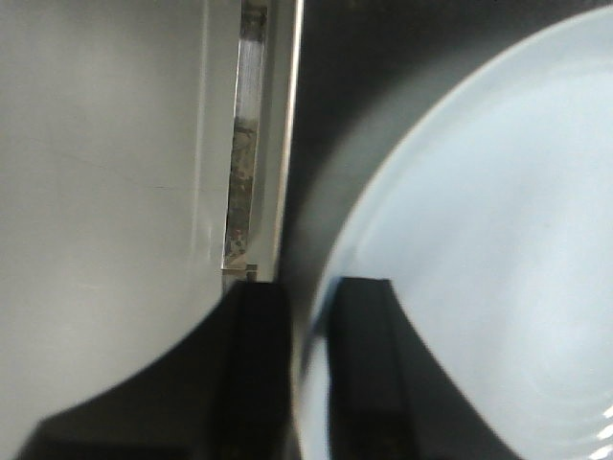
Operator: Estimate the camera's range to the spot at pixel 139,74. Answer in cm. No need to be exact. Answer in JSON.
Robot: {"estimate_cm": 89}
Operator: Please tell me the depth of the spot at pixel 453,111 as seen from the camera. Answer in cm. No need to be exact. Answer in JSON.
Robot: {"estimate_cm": 13}
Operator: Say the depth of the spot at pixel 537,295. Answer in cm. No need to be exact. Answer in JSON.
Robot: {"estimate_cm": 15}
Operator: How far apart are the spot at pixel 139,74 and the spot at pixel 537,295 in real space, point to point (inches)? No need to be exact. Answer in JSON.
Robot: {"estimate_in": 34}
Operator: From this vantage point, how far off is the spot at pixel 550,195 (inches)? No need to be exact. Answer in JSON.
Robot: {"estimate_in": 6}
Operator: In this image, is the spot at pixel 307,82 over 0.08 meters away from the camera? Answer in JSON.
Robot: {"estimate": true}
